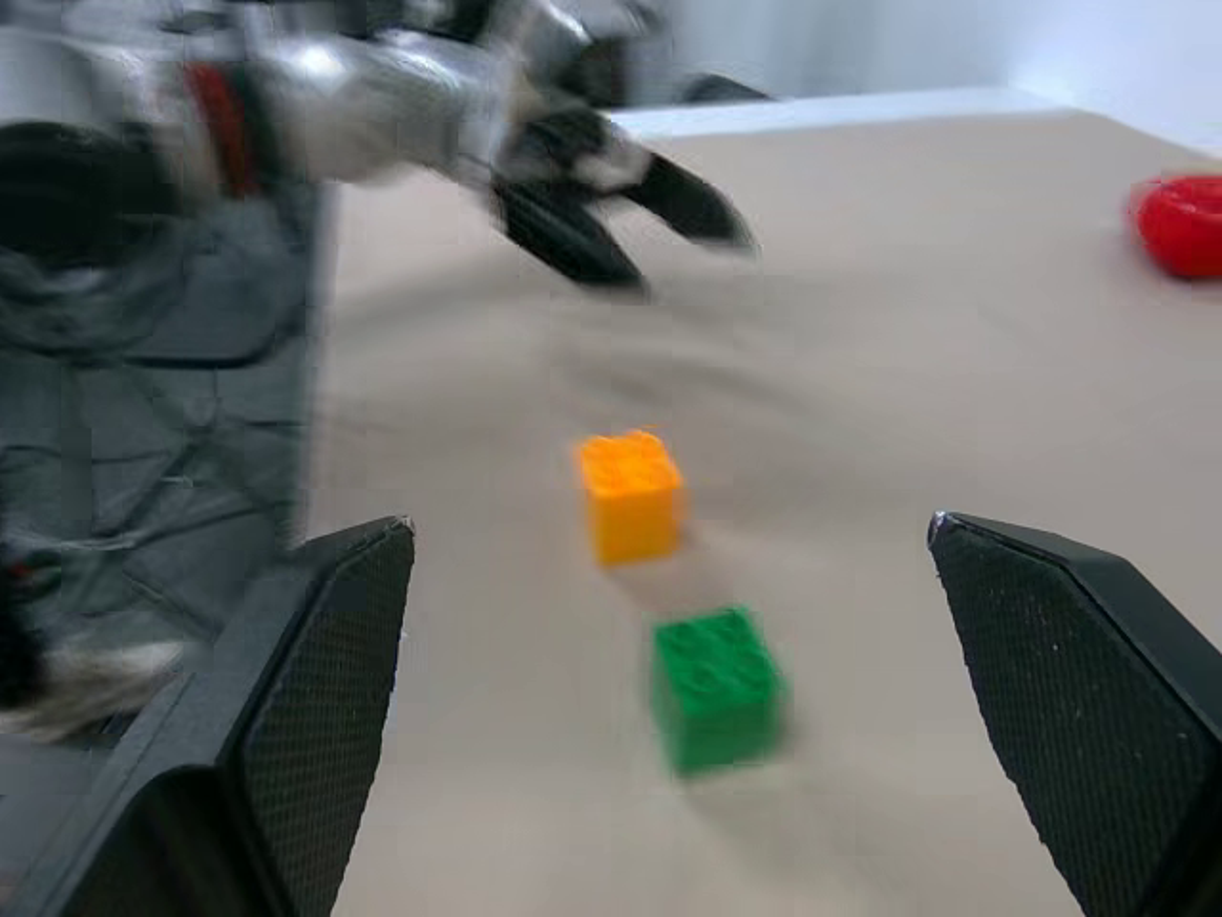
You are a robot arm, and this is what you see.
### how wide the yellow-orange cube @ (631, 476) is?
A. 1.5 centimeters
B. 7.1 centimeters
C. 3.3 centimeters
C.

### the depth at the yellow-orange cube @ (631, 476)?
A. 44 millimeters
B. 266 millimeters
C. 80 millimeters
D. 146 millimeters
B.

